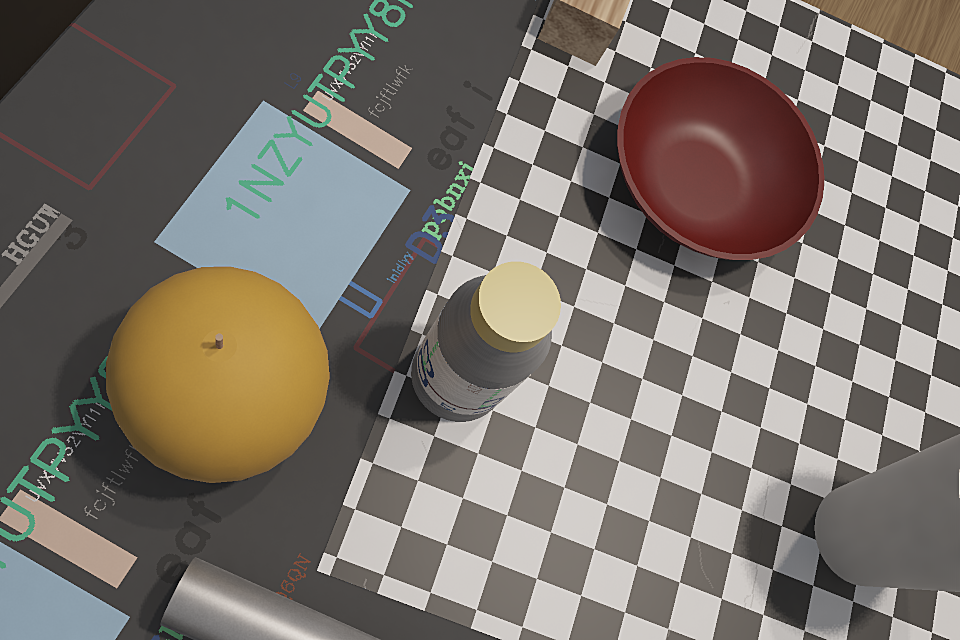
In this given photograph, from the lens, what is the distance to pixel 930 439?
481 mm

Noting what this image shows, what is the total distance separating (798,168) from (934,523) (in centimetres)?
19.7

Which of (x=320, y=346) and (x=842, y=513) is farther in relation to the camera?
(x=842, y=513)

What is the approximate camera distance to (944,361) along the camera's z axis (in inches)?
19.60

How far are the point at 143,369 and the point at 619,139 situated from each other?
240 millimetres

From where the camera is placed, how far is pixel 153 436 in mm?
340

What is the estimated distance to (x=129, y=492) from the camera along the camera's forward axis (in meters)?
0.387

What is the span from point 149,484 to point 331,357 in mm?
90

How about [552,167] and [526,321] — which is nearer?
[526,321]

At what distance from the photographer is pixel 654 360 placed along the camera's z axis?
459 millimetres

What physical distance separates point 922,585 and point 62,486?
347 mm

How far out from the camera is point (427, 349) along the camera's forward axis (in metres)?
0.392

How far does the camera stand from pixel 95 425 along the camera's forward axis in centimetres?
39.1

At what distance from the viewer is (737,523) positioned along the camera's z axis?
44.3cm

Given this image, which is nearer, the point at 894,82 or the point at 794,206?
the point at 794,206

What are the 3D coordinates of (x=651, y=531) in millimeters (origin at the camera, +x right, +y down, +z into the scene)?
(76, 94, 432)

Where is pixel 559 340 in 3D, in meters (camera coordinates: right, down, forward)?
(0.037, 0.009, 0.451)
